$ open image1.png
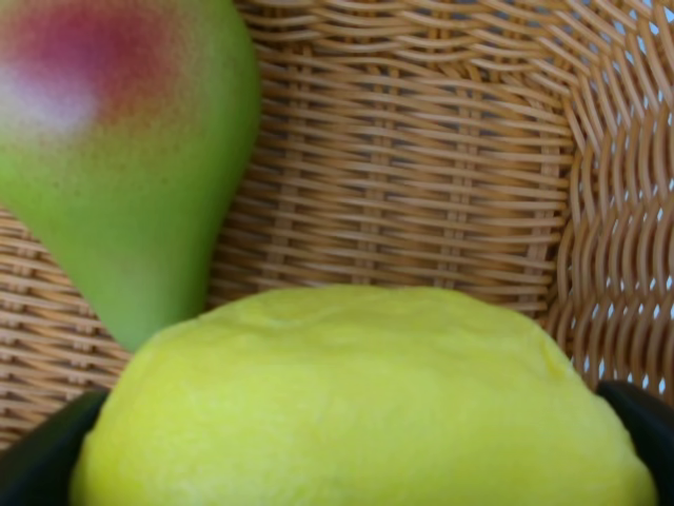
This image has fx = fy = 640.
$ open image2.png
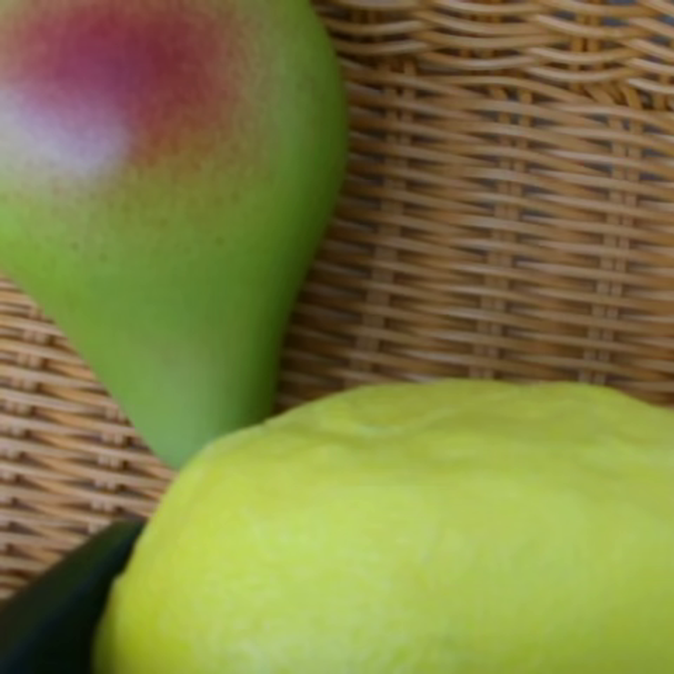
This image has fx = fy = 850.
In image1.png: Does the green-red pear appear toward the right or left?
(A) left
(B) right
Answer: A
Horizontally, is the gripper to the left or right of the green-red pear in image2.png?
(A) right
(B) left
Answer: A
